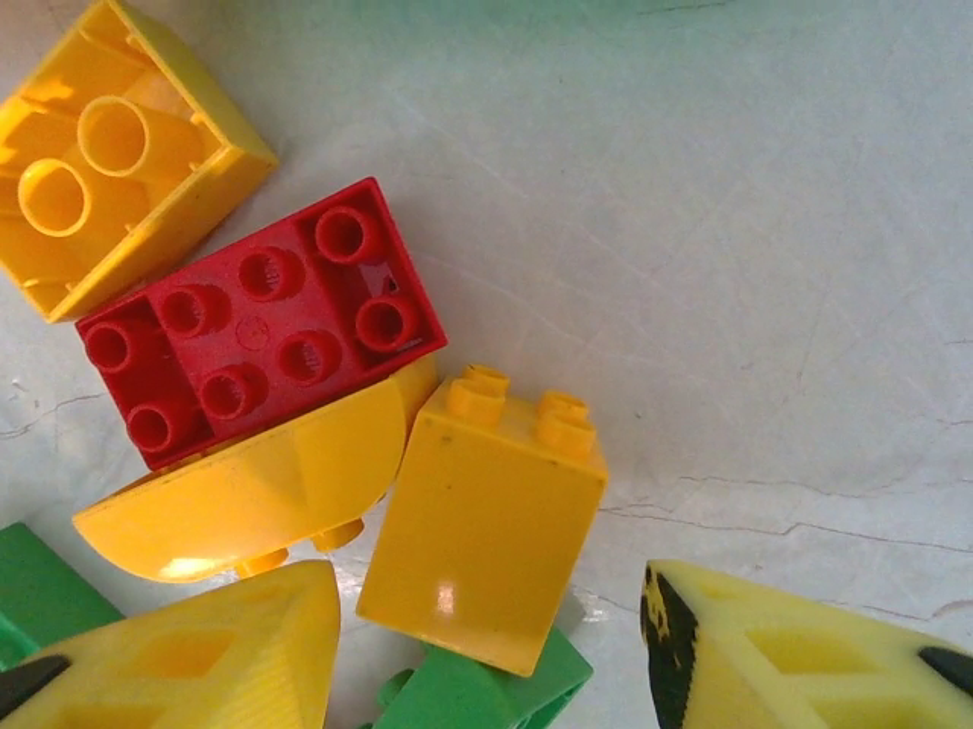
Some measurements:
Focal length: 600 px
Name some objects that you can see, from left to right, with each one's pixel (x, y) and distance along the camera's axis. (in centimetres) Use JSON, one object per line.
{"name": "green toy block", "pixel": [43, 602], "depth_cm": 13.1}
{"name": "yellow curved toy block", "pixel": [120, 152], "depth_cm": 10.3}
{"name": "yellow curved toy block", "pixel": [313, 476], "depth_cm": 9.7}
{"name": "red toy block", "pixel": [321, 304], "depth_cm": 10.4}
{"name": "green toy block", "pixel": [447, 690], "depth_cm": 10.2}
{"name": "yellow toy block", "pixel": [494, 501], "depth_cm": 9.5}

